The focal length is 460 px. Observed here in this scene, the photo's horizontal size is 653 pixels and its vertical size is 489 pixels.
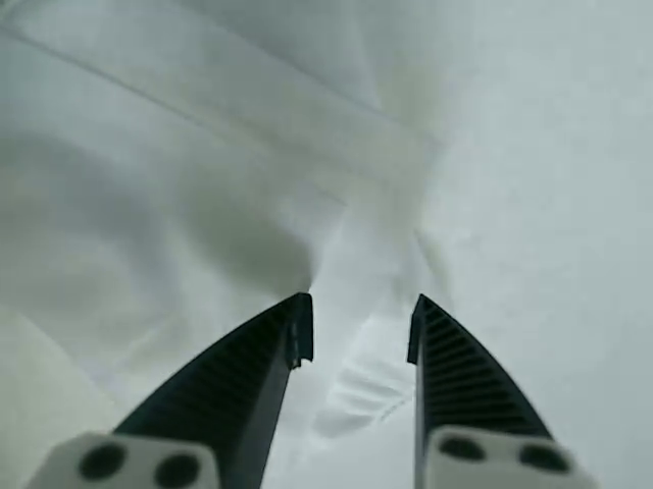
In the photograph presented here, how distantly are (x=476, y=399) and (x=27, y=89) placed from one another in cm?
13.5

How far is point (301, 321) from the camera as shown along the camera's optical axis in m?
0.125

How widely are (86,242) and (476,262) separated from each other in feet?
0.404

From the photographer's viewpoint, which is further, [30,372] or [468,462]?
[30,372]

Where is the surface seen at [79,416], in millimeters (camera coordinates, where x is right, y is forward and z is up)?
(-83, 160, -61)

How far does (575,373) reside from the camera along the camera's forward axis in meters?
0.172

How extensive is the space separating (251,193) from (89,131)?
0.047 m

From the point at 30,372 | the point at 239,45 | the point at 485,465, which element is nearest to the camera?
the point at 485,465

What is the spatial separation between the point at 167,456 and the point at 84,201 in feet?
0.296

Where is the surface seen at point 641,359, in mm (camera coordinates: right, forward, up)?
(120, 173, -45)

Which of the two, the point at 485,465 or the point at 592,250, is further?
the point at 592,250

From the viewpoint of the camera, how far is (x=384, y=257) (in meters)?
0.149

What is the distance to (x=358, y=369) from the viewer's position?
16.4 centimetres

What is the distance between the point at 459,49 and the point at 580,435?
0.155 meters

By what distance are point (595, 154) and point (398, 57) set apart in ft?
0.228

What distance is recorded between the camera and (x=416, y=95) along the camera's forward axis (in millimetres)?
133

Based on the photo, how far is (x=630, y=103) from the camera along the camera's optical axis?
140 mm

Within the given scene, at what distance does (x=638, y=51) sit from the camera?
0.442ft

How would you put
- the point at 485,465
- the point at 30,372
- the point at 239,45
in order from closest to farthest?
the point at 485,465 < the point at 239,45 < the point at 30,372

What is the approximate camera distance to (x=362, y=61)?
5.07 inches

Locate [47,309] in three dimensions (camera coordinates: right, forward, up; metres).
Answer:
(-0.086, 0.146, -0.022)

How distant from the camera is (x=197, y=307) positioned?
15.0 cm

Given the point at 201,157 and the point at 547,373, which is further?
the point at 547,373
